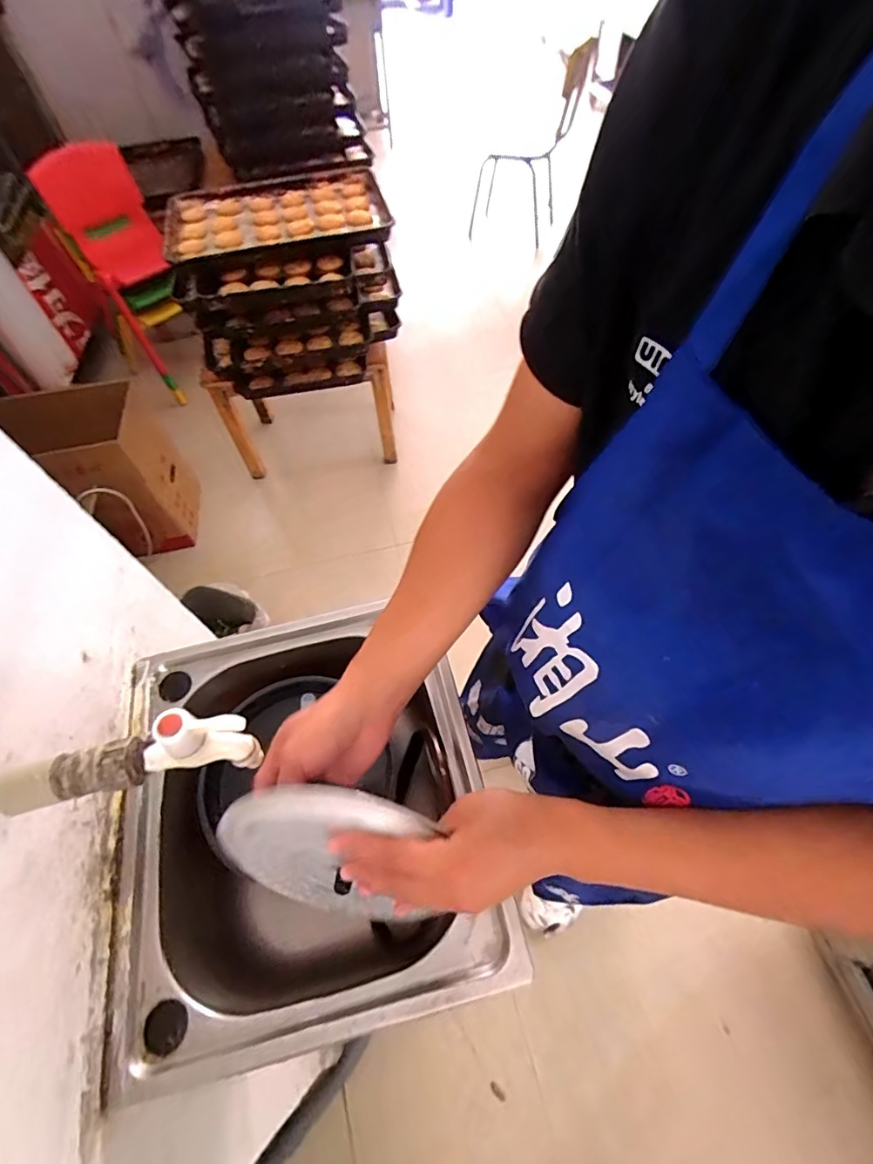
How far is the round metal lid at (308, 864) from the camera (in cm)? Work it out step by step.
Opposite edges: (235, 868), (429, 914)
Actual size ~ 16.8 cm
Size in the image = sqrt((429 - 235)**2 + (914 - 868)**2) = 199 px
Focal length ~ 490 px
Depth = focal length * actual size / size in the image = 490 * 16.8 / 199 = 41.4 cm
